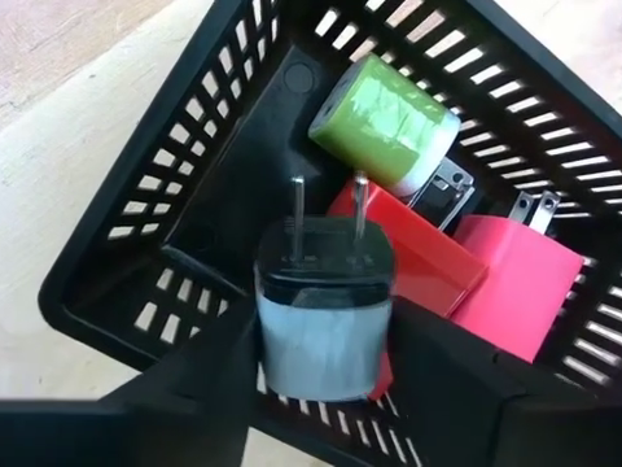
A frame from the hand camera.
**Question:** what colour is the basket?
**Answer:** The basket is black.

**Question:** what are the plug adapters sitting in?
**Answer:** a slotted plastic basket

**Question:** Work out how far the surface at [482, 210] is from the camera's viewpoint. Give it in millimetres. Just the number.
**Answer:** 160

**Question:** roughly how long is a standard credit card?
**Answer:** A standard credit card is about 8.6 cm long.

**Question:** Distance from camera: which is greater, the surface at [594, 296] or the blue-white plug adapter seen at [323, 311]?
**Answer:** surface at [594, 296]

**Question:** Please tell me the depth of the surface at [506, 83] as seen from the camera. Give it in millimetres. Just the number.
**Answer:** 113

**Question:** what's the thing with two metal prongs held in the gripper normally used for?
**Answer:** plugging into a wall outlet for power

